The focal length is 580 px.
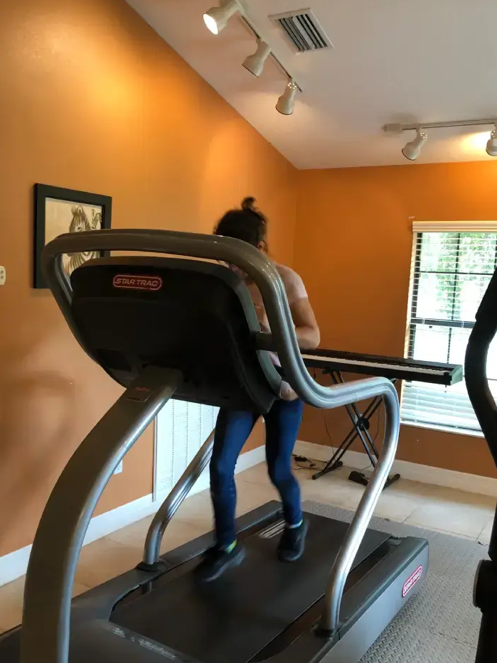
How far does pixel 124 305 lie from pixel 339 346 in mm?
3240

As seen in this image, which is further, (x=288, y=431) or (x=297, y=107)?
(x=297, y=107)

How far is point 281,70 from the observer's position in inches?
129

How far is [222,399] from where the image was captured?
1.50 meters

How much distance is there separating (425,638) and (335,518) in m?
1.13

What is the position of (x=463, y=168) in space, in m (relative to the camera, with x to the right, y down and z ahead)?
(1.45, -1.11, 3.98)

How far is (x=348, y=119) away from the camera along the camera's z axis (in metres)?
3.69

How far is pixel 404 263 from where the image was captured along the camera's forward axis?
421cm

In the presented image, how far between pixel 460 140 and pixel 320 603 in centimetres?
289

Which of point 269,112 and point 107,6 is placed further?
point 269,112

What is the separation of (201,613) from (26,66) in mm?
2296

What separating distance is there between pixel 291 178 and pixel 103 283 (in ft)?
11.1

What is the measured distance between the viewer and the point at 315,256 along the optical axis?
4573mm

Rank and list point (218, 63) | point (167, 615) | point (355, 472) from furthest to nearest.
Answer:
point (355, 472) > point (218, 63) > point (167, 615)

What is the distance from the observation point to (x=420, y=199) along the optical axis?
4143 mm

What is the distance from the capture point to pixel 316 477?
13.6ft

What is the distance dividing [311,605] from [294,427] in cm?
70

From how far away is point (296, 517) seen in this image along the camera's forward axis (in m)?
2.79

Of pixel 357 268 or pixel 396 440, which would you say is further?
pixel 357 268

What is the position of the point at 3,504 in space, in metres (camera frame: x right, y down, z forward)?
(-1.07, 0.76, 2.53)

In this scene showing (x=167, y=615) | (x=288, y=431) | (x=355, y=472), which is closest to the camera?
(x=167, y=615)

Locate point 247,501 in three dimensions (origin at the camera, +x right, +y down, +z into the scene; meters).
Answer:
(0.00, 1.07, 3.63)

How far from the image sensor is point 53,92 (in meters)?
2.62
